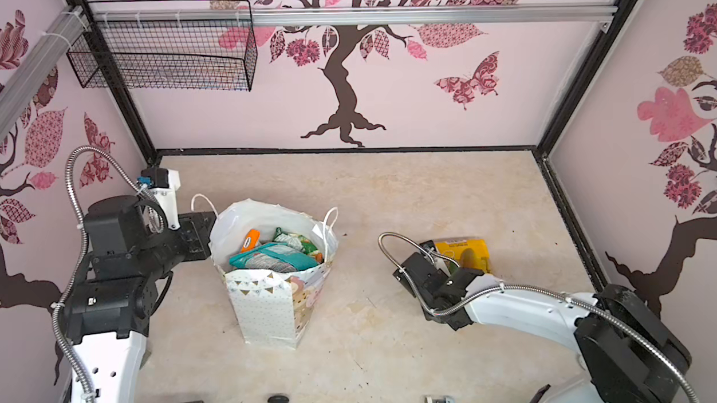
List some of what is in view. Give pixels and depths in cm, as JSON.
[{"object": "black wire basket", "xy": [131, 54], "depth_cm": 122.8}]
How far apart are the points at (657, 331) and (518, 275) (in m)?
0.51
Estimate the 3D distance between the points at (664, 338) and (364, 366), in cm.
52.6
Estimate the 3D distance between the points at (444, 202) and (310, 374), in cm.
56.1
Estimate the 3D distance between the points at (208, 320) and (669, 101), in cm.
105.4
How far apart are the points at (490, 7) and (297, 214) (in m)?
0.66
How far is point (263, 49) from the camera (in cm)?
102.3
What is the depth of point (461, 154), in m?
1.24
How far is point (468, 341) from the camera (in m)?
0.88
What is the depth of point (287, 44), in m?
1.03
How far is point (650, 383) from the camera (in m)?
0.44
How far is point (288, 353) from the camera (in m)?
0.86
